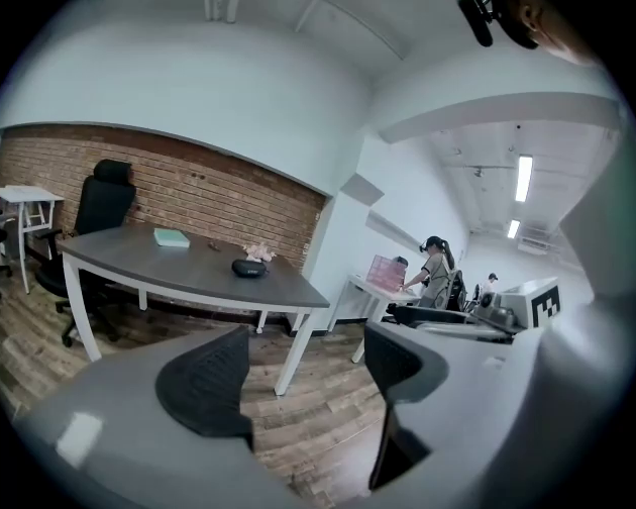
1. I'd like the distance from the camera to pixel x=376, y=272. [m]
1.503
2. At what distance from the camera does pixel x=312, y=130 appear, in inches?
42.2
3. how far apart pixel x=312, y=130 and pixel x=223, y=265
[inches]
49.0
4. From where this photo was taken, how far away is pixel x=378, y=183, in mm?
1251
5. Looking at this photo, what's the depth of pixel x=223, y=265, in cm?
66.6
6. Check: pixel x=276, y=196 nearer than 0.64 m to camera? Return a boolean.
False
